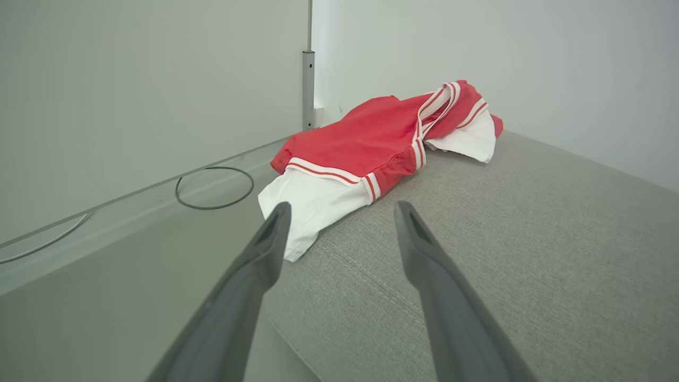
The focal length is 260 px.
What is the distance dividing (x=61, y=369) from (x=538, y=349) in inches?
25.04

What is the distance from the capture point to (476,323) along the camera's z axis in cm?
6.0

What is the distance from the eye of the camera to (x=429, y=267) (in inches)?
2.99

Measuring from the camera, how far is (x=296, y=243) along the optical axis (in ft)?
0.867

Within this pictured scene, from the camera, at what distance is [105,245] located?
58.1 cm

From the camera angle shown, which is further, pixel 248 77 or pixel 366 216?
pixel 248 77

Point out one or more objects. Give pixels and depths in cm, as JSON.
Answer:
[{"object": "garment", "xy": [372, 143], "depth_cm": 32.9}]

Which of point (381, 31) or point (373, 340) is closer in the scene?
point (373, 340)

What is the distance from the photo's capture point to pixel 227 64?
0.682 m

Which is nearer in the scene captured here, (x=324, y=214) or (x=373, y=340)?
(x=373, y=340)

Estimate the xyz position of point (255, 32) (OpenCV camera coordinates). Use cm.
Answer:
(-22.8, -46.9, 69.6)

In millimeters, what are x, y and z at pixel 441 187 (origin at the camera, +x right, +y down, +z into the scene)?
(125, -18, 314)

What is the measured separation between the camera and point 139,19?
507mm

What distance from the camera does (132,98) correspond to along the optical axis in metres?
0.562

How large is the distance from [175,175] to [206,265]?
0.311m

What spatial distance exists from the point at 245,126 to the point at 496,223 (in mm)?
758

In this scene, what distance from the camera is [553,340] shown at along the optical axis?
7.35 inches

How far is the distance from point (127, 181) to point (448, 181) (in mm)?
735
